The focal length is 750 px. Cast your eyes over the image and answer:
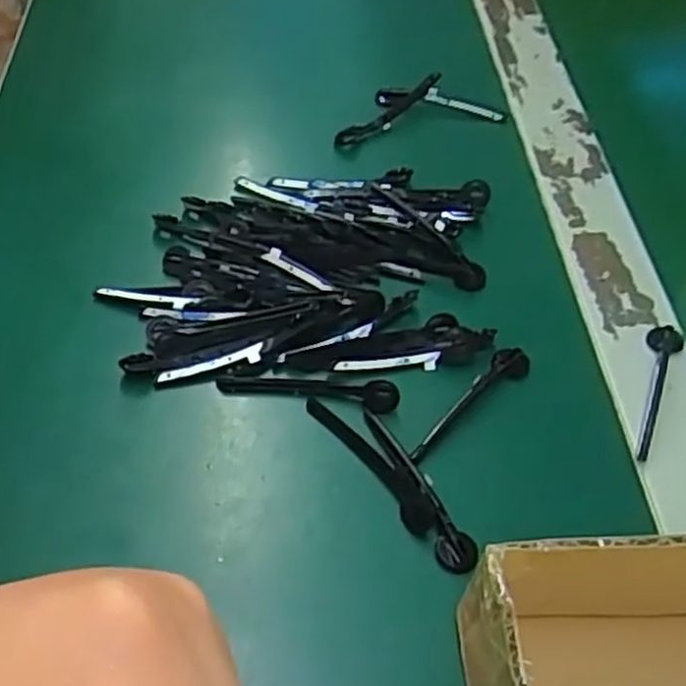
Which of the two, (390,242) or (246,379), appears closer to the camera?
(246,379)

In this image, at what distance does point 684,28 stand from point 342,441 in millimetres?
619

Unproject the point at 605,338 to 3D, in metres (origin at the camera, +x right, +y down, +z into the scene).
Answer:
(0.113, 0.000, 0.345)

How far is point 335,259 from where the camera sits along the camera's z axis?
355mm

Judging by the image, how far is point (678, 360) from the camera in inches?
13.35

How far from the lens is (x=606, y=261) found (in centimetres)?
37.9

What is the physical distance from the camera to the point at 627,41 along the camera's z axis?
2.452 feet

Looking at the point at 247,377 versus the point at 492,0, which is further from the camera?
the point at 492,0

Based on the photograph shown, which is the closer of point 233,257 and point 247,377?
point 247,377

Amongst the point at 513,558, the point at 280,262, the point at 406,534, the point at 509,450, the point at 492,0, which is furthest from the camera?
the point at 492,0

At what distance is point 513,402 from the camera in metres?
0.316

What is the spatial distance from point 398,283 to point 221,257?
0.270 ft

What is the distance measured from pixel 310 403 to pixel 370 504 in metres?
0.053

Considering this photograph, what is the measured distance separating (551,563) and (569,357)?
5.33 inches

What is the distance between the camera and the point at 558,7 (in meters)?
0.699

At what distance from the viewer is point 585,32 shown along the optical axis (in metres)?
0.734

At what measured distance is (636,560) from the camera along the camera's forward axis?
0.223m

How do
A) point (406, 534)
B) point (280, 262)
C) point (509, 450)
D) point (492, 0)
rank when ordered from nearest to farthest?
1. point (406, 534)
2. point (509, 450)
3. point (280, 262)
4. point (492, 0)

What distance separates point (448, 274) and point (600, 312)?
6.9 centimetres

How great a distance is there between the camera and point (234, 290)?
336 mm

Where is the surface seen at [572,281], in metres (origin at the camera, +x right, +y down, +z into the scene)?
(0.104, -0.027, 0.368)

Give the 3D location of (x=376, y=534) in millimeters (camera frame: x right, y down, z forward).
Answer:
(12, 70, 272)
